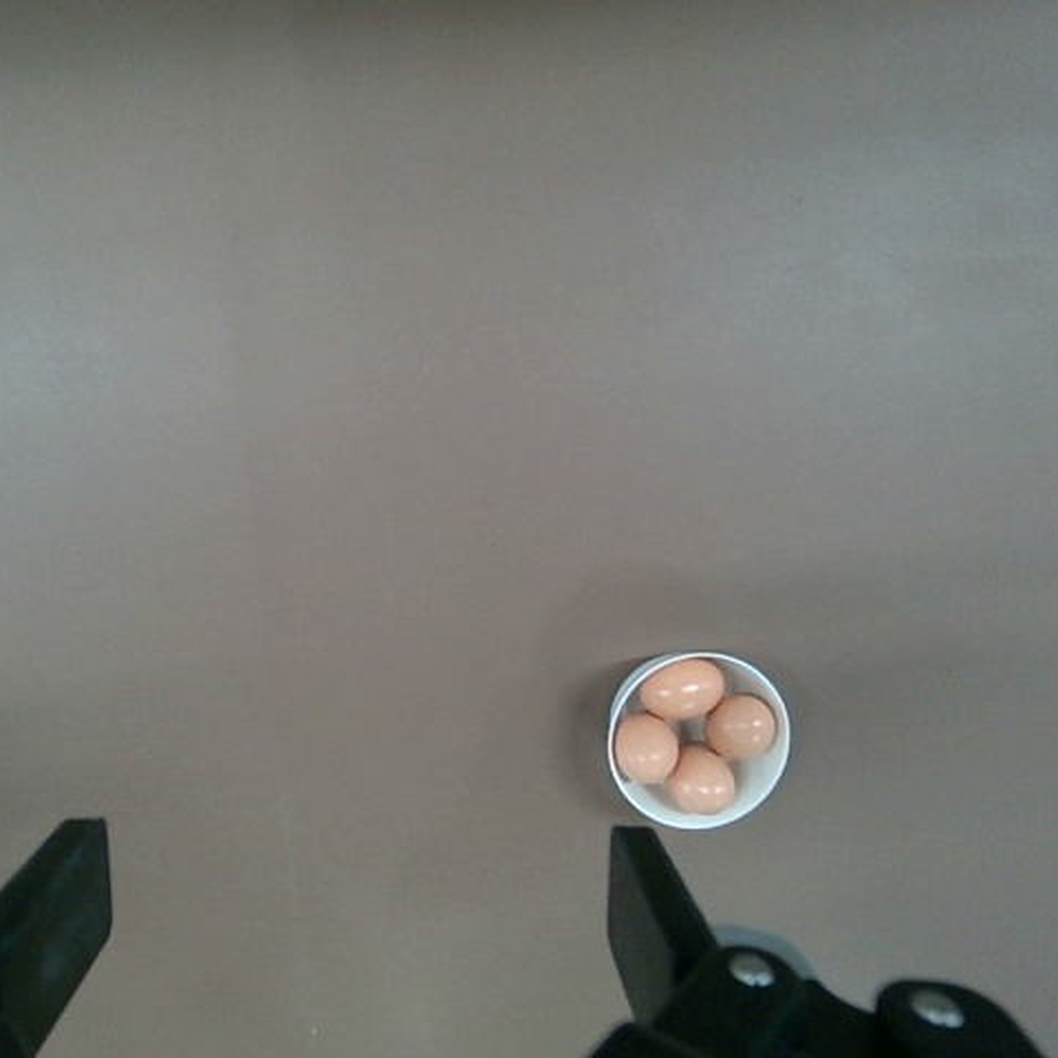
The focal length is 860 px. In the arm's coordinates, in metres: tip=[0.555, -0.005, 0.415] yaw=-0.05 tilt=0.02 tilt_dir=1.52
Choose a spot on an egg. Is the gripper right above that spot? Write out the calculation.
Egg: pixel (677, 693)
Going straight down, the gripper lands at: (400, 564)
Offset right in the image ≈ 0.175 m
Offset up in the image ≈ -0.077 m
Image right, in the arm's axes = (cos(yaw), sin(yaw)) = (cos(-0.05), sin(-0.05)) = (0.999, -0.050)
Image up, in the arm's axes = (-sin(yaw), cos(yaw)) = (0.050, 0.999)
Move = offset right × image right + offset up × image up = 0.175 × (0.999, -0.050) + (-0.077) × (0.050, 0.999) = (0.171, -0.086) m
Goal = tip + move = (0.555, -0.005) + (0.171, -0.086) = (0.726, -0.091) m
Distance to move = √(0.171² + (-0.086)²) = 0.191 m
Lined up (within 0.02 m)? 0.191 ≥ 0.02, so no
